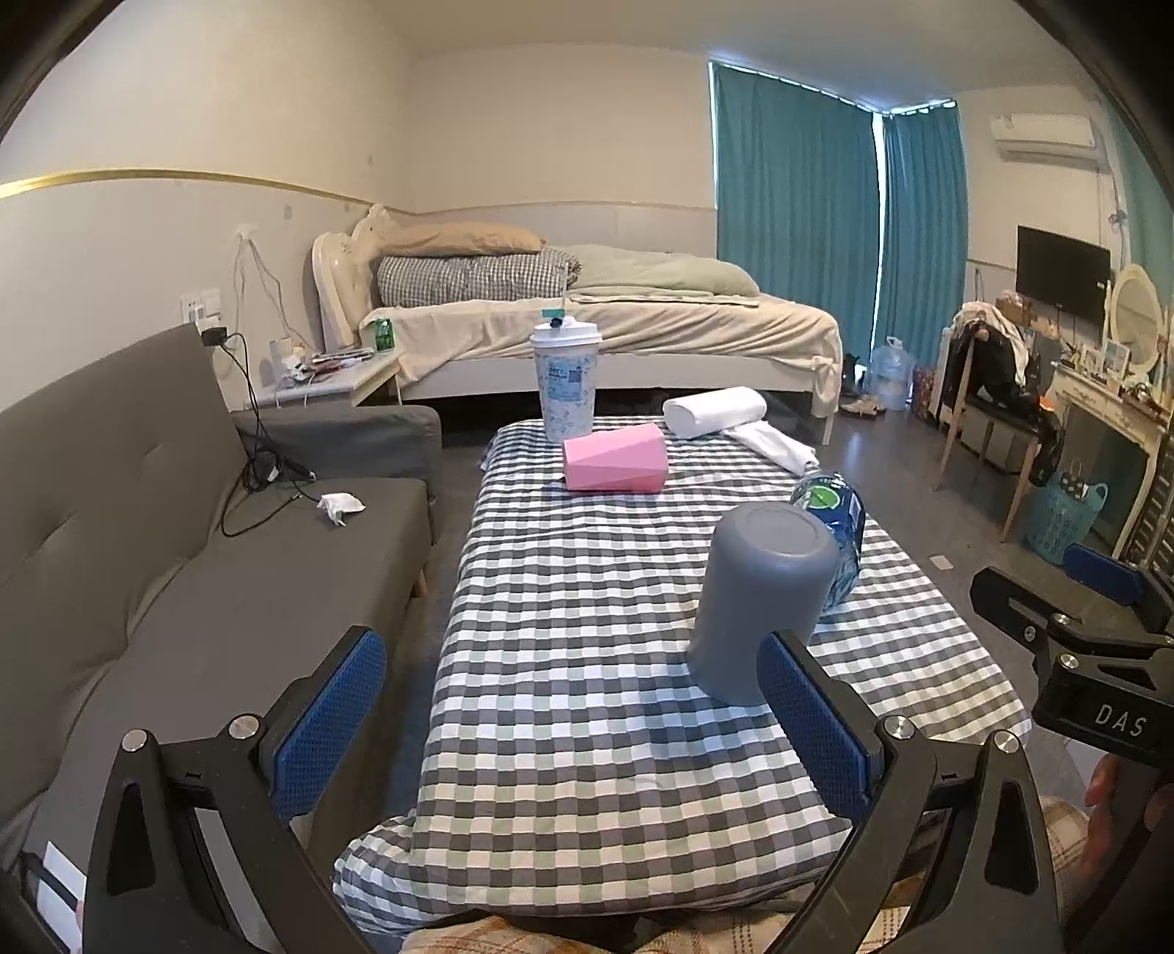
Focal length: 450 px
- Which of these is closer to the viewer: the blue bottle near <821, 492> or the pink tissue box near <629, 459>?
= blue bottle
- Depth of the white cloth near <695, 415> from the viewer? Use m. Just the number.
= 0.55
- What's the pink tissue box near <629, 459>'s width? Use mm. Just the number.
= 58
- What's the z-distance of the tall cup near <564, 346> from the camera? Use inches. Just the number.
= 19
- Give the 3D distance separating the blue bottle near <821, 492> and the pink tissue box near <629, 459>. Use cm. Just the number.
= 18
